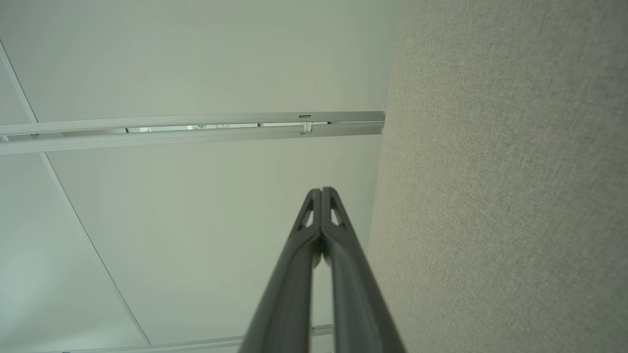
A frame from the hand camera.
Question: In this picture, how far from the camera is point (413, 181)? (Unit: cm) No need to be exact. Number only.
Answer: 29

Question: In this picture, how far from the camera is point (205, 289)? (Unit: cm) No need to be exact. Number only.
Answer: 80

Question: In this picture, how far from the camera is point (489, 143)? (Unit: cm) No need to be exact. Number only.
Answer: 17

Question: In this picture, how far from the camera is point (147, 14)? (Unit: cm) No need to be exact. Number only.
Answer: 50

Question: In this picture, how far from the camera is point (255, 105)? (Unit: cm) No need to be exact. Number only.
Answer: 60

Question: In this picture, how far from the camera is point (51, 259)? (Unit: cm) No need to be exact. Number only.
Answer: 70

